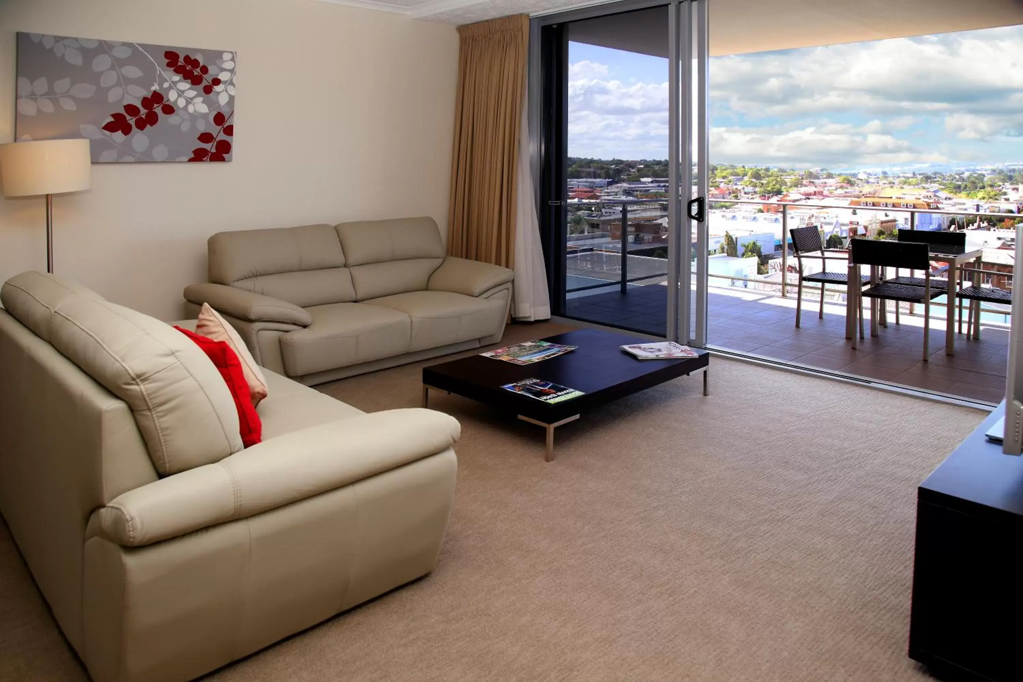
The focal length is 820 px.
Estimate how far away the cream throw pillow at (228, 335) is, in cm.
315.8
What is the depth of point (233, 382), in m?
2.537
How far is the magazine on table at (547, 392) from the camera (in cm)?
383.6
